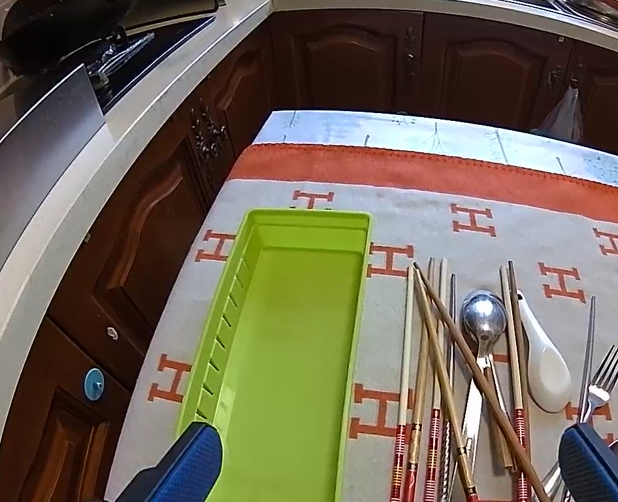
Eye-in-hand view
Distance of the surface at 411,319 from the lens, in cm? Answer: ~34 cm
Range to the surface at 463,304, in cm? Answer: ~34 cm
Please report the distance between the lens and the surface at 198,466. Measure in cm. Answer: ~10 cm
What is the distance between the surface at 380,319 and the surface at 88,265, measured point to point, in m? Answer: ~0.32 m
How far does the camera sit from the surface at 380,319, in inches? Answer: ~13 in
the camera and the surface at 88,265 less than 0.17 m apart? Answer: no
